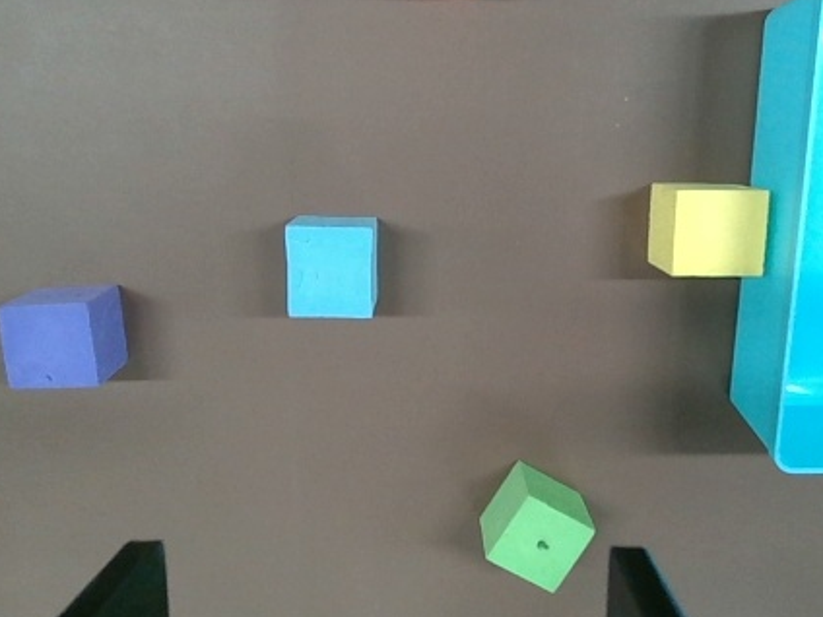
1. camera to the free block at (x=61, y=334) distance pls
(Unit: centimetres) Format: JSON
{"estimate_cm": 51.2}
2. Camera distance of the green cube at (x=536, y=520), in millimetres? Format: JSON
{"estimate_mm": 549}
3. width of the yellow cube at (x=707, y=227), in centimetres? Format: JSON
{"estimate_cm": 8.0}
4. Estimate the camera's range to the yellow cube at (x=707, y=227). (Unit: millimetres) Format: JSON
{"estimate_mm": 508}
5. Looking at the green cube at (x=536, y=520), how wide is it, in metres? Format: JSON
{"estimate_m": 0.078}
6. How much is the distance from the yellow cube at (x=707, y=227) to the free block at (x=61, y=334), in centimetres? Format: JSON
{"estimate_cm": 44.6}
